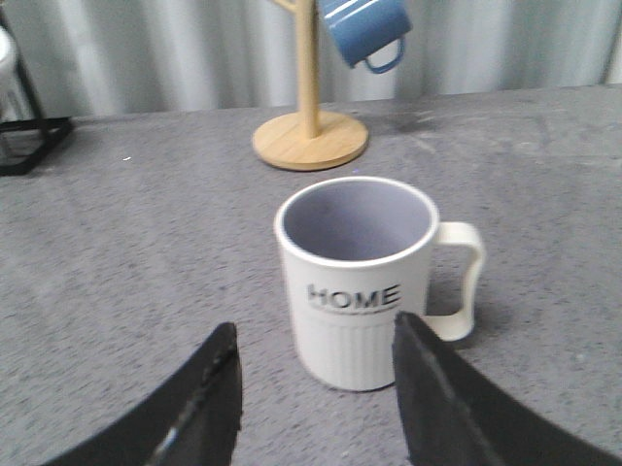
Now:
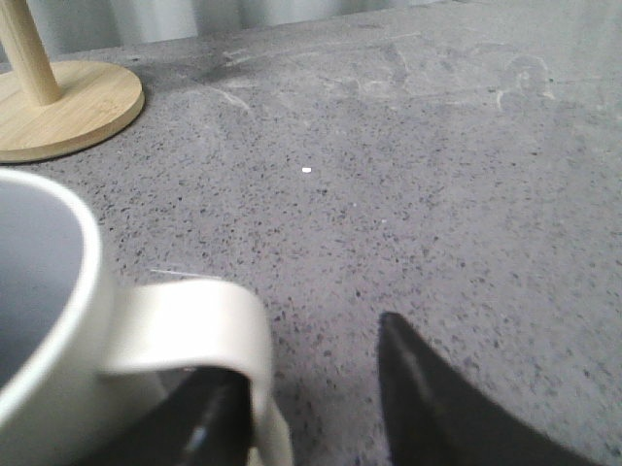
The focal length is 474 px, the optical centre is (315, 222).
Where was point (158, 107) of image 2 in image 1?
[375, 146]
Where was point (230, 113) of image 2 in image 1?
[422, 154]
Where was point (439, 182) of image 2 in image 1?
[564, 211]
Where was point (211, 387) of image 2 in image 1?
on the gripper
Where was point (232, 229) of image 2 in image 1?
hidden
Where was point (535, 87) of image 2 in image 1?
out of view
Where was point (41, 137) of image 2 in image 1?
[313, 157]
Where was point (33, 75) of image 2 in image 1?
[311, 120]
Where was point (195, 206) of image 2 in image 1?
hidden
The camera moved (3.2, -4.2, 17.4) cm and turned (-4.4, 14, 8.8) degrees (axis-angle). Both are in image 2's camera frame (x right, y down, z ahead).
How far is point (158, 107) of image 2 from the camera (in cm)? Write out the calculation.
Same point in image 1: (375, 146)
Lens distortion: small
With the camera's turn undone = (375, 146) rotated by (4.4, -14, -8.8) degrees = (244, 108)
Shift in x = 244 - 158 = 86 px
Pixels from centre = 244 - 315 = -71 px
Depth = (focal length * move right - pixels from centre * move ahead) / shift = (474 * 3.2 - (-71) * 17.4) / 86 = (1516.8 - (-1235.4)) / 86 = 2752.2 / 86 = 32.0 cm
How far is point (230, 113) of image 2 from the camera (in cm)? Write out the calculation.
Same point in image 1: (422, 154)
Lens distortion: small
With the camera's turn undone = (422, 154) rotated by (4.4, -14, -8.8) degrees = (291, 112)
Shift in x = 291 - 230 = 61 px
Pixels from centre = 291 - 315 = -24 px
Depth = (focal length * move right - pixels from centre * move ahead) / shift = (474 * 3.2 - (-24) * 17.4) / 61 = (1516.8 - (-417.6)) / 61 = 1934.4 / 61 = 31.7 cm
